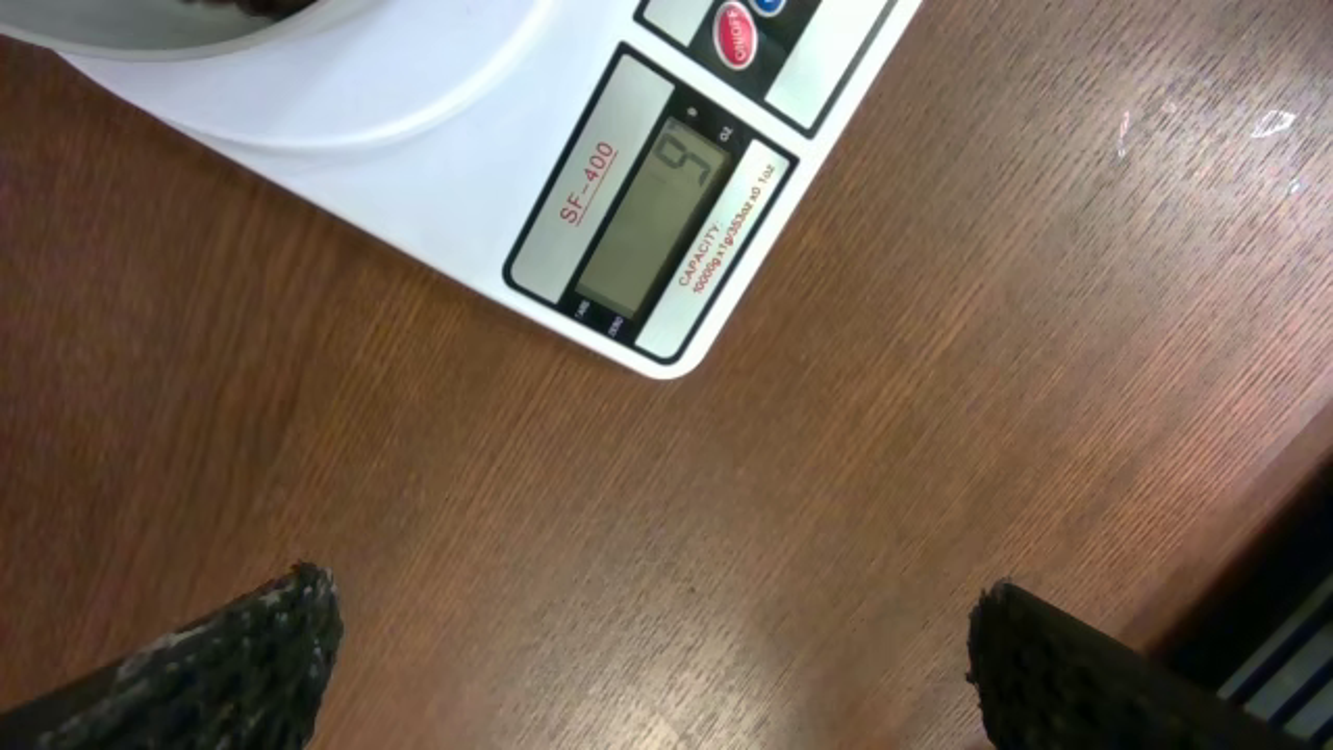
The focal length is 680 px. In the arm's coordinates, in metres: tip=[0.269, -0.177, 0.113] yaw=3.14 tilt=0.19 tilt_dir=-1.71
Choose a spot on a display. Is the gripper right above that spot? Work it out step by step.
Display: at (682, 167)
Spot straight below the gripper: (655, 379)
Gap right in the picture ≈ 0.007 m
Gap up in the picture ≈ 0.063 m
Picture right, in the arm's axes = (cos(yaw), sin(yaw)) = (cos(3.14), sin(3.14)) = (-1.000, 0.002)
Picture up, in the arm's axes = (-sin(yaw), cos(yaw)) = (-0.002, -1.000)
Move = gap right × picture right + gap up × picture up = 0.007 × (-1.000, 0.002) + 0.063 × (-0.002, -1.000) = (-0.007, -0.063) m
Target = tip + move = (0.269, -0.177) + (-0.007, -0.063) = (0.262, -0.240) m
Length of the move = √((-0.007)² + (-0.063)²) = 0.063 m
Lined up (within 0.02 m)? 0.063 ≥ 0.02, so no
